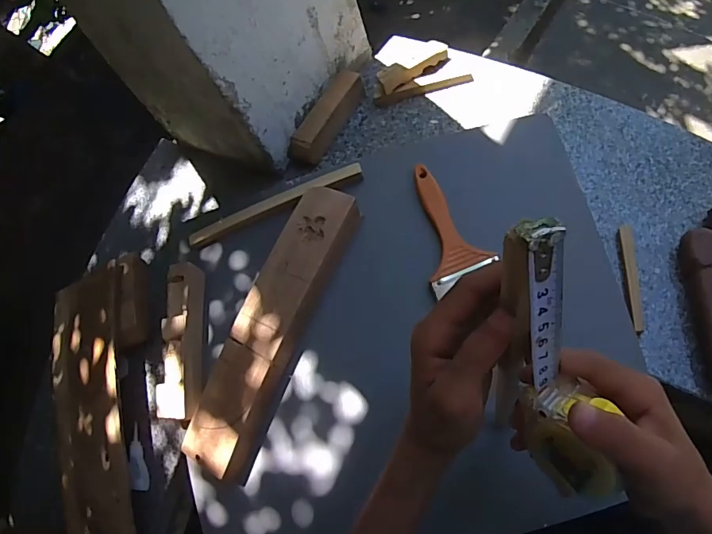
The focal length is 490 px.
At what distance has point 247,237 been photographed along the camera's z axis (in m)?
0.535

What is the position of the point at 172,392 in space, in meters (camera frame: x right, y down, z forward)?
(-0.192, 0.118, 0.460)

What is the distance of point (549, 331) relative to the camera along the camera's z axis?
0.684 ft

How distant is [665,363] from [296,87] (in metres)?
0.481

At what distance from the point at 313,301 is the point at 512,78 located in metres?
0.353

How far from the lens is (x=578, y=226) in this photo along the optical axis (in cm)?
43.6

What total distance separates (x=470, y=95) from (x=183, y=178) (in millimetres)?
389

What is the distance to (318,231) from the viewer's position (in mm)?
474

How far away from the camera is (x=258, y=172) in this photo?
0.588 meters

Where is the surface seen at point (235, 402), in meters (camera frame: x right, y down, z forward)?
(-0.118, 0.121, 0.435)

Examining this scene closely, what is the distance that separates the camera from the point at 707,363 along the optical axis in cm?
35.4

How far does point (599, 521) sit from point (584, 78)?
1.666 meters

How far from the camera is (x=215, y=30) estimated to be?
0.388m

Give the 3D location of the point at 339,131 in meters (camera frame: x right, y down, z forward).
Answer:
(-0.026, -0.163, 0.580)

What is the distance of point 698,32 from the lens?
1.552 metres

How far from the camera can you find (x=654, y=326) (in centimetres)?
39.4
